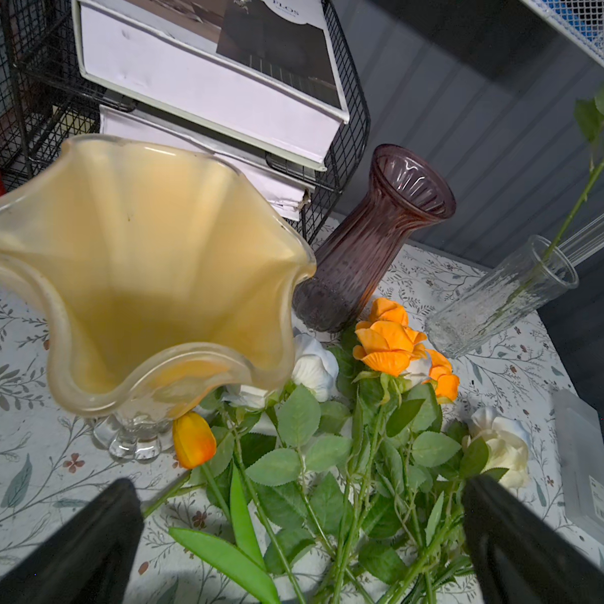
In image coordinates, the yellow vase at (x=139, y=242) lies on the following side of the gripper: left.
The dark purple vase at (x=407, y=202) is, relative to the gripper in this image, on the right.
